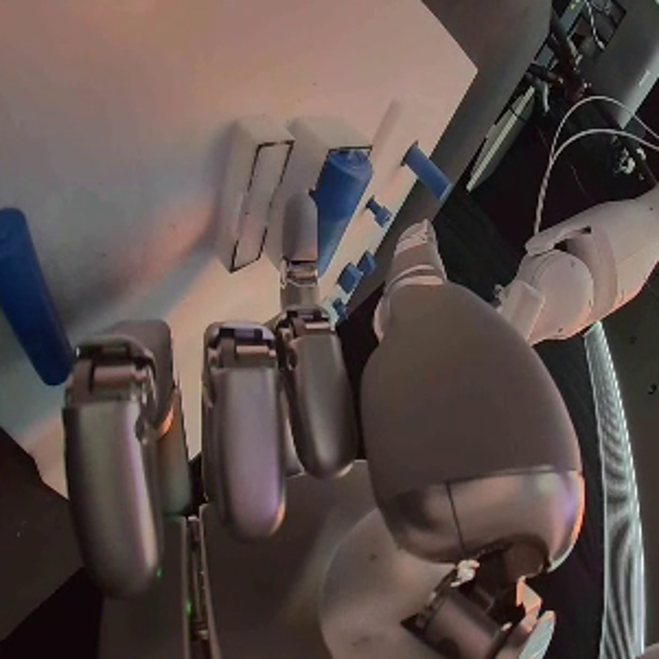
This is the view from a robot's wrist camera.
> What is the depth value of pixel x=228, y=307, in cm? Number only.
17.6
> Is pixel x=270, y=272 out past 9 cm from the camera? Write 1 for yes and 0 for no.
1
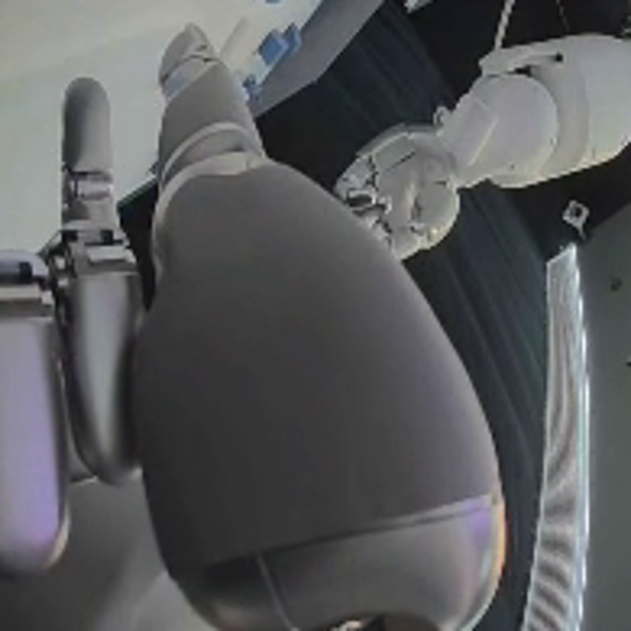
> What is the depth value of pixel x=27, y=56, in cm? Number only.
13.2
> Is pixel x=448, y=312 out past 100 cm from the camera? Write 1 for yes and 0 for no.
1
